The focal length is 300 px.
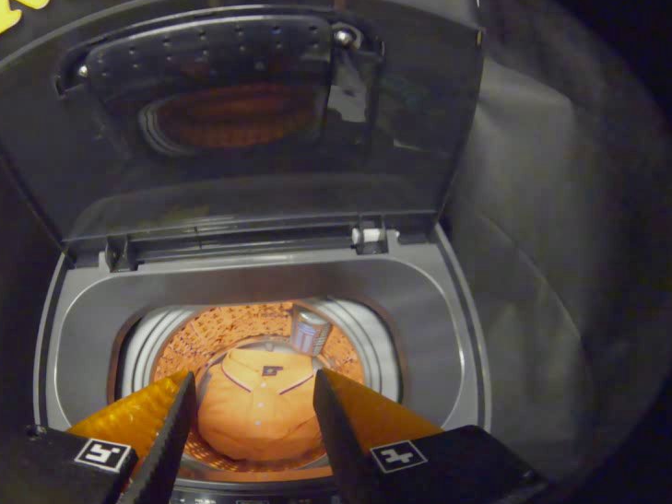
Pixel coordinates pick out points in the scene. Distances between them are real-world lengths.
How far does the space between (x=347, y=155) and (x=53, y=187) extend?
238mm

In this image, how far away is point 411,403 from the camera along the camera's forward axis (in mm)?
244

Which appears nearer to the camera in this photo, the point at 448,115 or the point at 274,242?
the point at 448,115

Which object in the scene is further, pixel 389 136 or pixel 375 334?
pixel 375 334

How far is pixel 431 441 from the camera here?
73 mm

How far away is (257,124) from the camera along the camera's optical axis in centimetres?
18.0

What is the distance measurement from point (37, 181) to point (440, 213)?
0.356 m

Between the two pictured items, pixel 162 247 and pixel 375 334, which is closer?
pixel 162 247

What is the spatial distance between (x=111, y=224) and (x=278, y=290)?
0.547 feet

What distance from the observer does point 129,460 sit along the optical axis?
4.7 cm

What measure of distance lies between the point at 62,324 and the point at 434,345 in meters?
0.323

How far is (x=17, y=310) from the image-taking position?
16.0 cm

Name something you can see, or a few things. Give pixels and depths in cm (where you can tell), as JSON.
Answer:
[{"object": "drum", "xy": [217, 338]}, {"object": "top-loading washing machine", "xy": [253, 283], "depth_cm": 25.5}]

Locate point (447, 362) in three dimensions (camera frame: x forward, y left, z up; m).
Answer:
(0.229, -0.100, -0.103)

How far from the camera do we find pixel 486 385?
19.8 cm

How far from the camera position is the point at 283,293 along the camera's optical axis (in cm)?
27.4

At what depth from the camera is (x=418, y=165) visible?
0.230 metres

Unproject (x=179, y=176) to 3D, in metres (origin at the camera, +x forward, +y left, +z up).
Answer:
(0.195, 0.112, 0.067)
